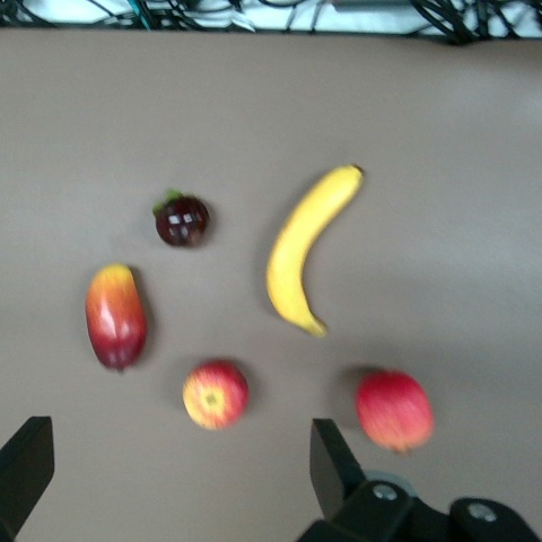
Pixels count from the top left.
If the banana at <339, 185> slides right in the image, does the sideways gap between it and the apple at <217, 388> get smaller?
No.
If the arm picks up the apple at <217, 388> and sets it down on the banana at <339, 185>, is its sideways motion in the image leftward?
No.
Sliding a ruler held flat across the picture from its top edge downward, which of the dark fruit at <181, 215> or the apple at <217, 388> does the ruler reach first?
The dark fruit.
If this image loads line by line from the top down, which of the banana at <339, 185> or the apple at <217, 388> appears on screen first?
The banana.
